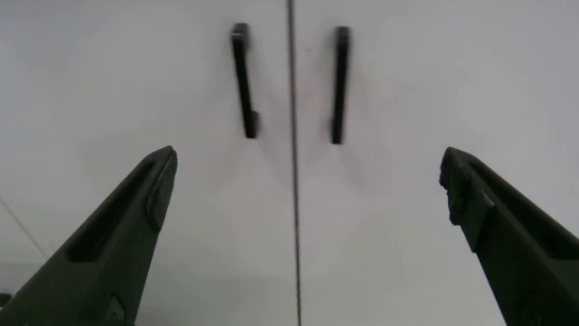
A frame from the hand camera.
[request] Compared with the surface at (395, 80), is the surface at (381, 170) closer to the camera?
[reply] No.
[request] Compared with the surface at (347, 18), is the surface at (257, 186) closer to the camera?
[reply] No.
[request] Compared with the surface at (342, 140), is the surface at (279, 15) closer to the camera?
[reply] Yes.
[request] How much is the distance from the surface at (381, 170) to the surface at (392, 204)? Answer in a sentence.
[reply] I get 5.3 cm.
[request] Give me the depth of the surface at (392, 204). Answer in a sentence.
[reply] It's about 40.3 cm away.
